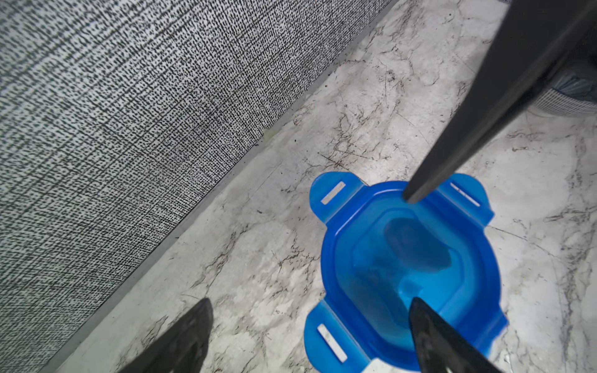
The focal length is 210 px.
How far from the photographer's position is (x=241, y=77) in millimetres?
253

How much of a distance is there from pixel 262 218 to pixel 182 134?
133mm

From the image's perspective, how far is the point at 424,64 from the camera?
1.054 feet

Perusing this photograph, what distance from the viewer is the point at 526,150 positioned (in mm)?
254

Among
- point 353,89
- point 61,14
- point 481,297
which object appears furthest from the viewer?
point 353,89

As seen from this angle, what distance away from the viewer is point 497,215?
23.5 centimetres

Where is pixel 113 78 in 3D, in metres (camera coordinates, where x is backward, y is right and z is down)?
(-0.175, -0.161, -0.087)

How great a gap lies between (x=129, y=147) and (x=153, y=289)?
160 mm

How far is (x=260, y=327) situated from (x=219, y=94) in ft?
0.828

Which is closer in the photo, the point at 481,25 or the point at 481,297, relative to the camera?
the point at 481,297

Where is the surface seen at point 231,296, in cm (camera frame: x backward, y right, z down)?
(-24.1, -8.6, 11.5)

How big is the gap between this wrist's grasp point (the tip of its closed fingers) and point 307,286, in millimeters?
148

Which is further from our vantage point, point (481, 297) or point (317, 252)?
point (317, 252)

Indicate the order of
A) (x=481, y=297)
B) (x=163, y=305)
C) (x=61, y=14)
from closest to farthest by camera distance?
(x=481, y=297) → (x=61, y=14) → (x=163, y=305)

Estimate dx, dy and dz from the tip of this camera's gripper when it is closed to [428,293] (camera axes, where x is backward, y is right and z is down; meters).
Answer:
(-0.009, 0.062, -0.002)

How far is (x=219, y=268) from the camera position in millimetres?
253

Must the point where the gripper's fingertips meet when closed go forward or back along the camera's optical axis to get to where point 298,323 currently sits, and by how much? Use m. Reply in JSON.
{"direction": "forward", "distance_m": 0.128}

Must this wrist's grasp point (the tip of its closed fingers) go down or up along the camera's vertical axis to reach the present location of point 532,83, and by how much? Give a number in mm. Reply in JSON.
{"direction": "up", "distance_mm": 81}

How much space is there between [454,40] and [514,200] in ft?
0.821

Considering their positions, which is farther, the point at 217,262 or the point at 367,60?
the point at 367,60

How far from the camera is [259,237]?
0.260 m

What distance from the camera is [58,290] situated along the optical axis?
23.9cm

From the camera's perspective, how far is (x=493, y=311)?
0.097 m

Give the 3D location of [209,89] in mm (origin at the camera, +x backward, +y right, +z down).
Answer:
(-235, -109, -106)

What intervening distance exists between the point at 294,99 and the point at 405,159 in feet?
0.591

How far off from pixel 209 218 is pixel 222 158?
0.081m

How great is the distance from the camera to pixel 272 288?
9.39 inches
